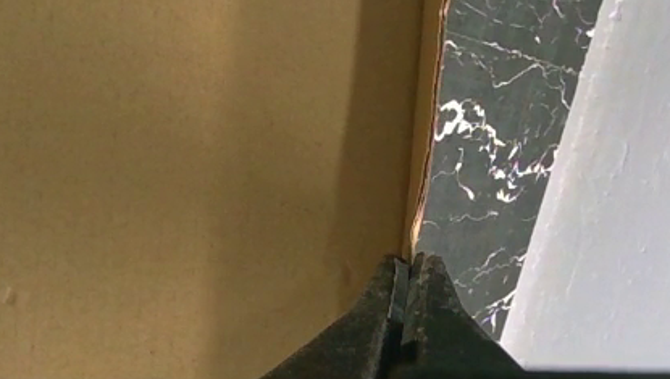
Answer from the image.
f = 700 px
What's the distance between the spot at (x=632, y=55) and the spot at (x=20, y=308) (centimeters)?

Approximately 49.9cm

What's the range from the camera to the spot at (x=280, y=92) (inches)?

Approximately 6.5in

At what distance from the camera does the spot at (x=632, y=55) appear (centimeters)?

Approximately 54.0cm

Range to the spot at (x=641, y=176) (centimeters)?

Approximately 53.8cm

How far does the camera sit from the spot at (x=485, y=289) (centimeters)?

Approximately 54.4cm

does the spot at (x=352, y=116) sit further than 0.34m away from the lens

No

